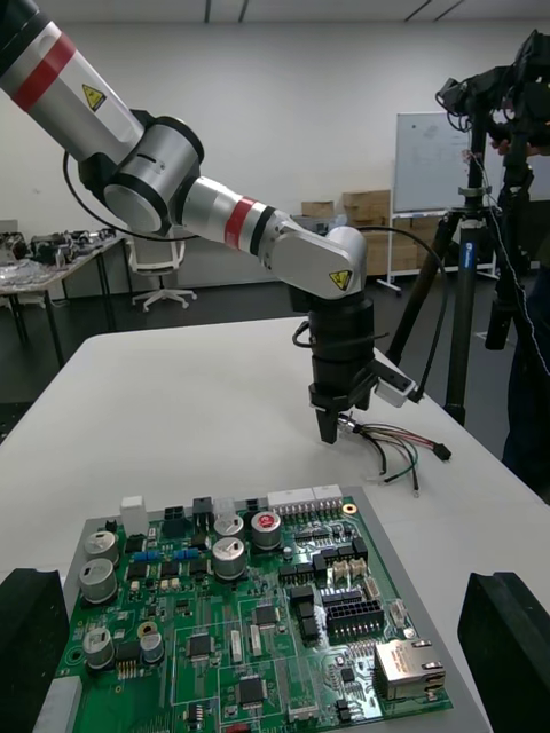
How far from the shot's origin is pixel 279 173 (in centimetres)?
461.3

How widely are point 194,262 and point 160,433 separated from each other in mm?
4330

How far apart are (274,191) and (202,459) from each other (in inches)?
176.51

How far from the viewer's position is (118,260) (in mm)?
4590

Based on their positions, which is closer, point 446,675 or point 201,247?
point 446,675

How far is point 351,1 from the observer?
408.9 centimetres

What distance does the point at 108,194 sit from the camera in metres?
0.489

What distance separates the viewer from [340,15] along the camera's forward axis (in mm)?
4295

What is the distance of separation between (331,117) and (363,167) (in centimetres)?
59.2

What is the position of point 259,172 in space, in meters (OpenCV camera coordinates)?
(-0.093, -2.000, 4.589)

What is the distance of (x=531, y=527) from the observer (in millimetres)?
478

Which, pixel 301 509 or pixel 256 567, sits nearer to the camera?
pixel 256 567

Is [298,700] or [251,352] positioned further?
[251,352]

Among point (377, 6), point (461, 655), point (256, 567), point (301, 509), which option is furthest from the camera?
point (377, 6)

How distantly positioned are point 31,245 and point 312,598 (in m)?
3.504

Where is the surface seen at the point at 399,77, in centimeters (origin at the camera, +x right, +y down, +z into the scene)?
(132.3, -294.6, 451.4)

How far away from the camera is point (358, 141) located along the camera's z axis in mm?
4620

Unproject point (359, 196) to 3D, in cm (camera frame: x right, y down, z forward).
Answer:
(91.6, -173.5, 454.1)

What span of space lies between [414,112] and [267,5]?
5.406ft

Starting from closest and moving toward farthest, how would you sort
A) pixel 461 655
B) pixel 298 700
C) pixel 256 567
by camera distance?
pixel 298 700 < pixel 256 567 < pixel 461 655

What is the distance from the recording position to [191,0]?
387.6cm

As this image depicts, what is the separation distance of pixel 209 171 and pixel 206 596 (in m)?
4.817

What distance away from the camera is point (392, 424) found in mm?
704
